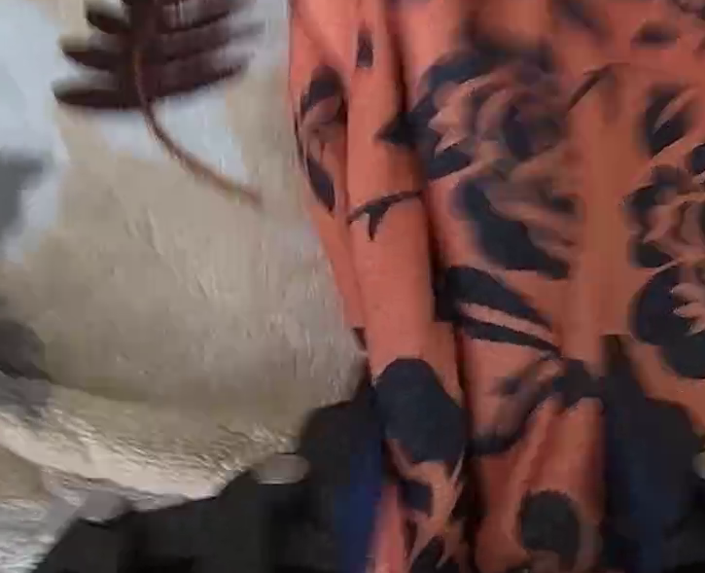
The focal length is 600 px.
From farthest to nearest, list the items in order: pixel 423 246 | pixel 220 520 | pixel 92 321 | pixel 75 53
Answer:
pixel 75 53
pixel 92 321
pixel 423 246
pixel 220 520

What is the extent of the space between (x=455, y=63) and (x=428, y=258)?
0.038 m

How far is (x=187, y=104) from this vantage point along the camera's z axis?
159 millimetres

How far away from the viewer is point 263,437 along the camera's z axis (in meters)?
0.127

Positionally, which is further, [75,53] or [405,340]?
[75,53]

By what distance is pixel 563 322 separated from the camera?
0.097m

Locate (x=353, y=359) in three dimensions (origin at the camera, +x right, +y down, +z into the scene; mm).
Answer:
(0, 17, 140)

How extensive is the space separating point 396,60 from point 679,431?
0.283 feet

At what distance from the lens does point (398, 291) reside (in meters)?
0.100

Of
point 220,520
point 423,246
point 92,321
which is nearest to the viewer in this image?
point 220,520

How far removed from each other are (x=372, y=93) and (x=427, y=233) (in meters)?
0.030

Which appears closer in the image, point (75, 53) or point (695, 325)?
point (695, 325)

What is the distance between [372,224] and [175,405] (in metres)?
0.064

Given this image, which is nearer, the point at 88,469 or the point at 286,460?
the point at 286,460

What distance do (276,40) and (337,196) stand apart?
0.260 feet

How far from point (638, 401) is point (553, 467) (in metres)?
0.019

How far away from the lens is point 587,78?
12.2 centimetres

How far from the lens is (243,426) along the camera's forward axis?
12.9cm

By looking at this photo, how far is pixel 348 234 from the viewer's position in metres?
0.109

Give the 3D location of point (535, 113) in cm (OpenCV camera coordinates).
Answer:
(3.5, -3.4, 10.8)

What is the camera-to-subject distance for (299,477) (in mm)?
85

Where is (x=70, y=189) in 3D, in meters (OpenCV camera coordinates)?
(-0.077, -0.023, 0.146)

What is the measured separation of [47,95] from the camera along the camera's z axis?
0.154 meters
